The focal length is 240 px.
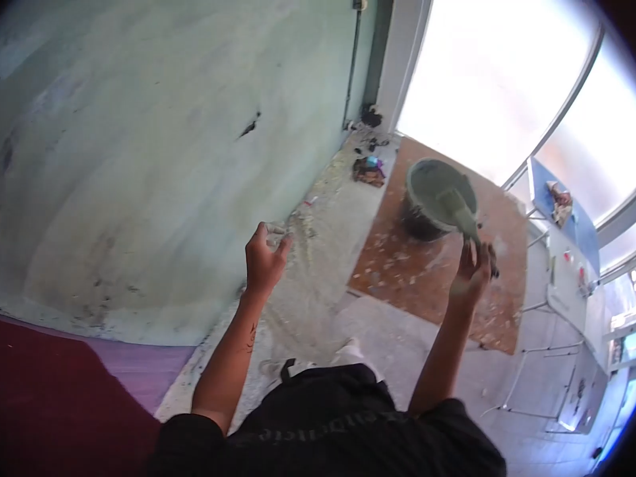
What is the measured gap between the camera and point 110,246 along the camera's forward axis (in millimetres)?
451

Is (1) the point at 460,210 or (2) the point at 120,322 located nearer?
(1) the point at 460,210

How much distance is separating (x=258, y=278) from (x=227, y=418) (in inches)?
10.38

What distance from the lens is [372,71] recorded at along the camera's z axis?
1.57 m

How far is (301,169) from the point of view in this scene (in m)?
1.39

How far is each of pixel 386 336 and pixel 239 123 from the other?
147.7 cm

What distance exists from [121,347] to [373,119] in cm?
236.5

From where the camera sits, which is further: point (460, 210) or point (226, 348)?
point (460, 210)

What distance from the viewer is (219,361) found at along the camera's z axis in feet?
1.13

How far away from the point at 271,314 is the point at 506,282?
1301 mm

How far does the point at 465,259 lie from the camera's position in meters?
0.41

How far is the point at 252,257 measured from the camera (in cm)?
41.9

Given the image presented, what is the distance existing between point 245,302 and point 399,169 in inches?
32.13

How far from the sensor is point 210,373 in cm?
33.0

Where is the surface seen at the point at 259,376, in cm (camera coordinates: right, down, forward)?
(-35.1, 87.4, 132.7)

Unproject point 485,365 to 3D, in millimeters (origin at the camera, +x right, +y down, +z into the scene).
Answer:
(1326, 970, 1369)

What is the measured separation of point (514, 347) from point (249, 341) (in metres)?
1.12

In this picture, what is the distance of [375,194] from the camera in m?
1.89

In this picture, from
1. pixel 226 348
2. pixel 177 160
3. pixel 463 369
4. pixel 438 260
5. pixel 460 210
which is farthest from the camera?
pixel 463 369

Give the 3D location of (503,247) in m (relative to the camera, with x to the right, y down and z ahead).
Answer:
(0.842, 0.038, 0.862)

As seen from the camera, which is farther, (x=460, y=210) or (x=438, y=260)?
(x=438, y=260)

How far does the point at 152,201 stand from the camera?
1.804 ft

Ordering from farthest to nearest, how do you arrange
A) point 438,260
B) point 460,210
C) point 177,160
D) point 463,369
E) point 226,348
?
point 463,369, point 438,260, point 177,160, point 460,210, point 226,348
